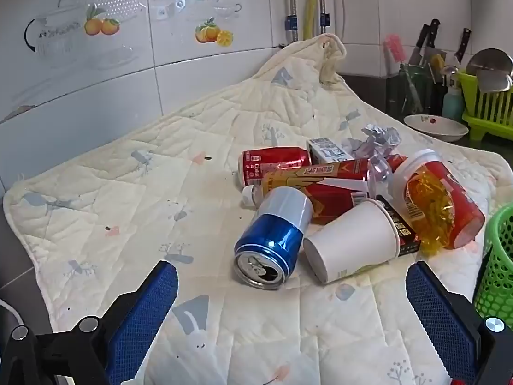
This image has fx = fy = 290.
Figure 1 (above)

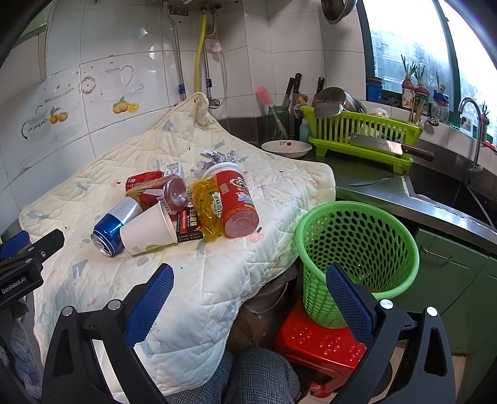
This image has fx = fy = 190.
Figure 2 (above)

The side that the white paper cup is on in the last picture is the left.
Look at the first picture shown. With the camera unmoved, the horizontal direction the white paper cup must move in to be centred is left.
